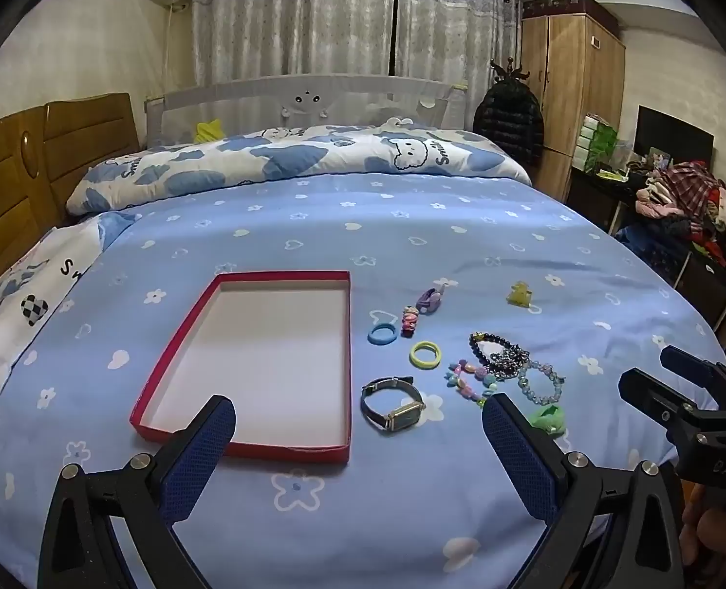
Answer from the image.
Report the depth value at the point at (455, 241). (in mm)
It's about 607 mm away.

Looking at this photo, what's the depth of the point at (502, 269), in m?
Roughly 0.526 m.

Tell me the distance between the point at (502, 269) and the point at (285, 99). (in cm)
About 148.1 cm apart.

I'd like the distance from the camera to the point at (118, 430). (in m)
It's about 0.211 m away.

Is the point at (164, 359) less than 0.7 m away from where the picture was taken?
Yes

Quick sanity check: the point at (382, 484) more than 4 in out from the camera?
Yes

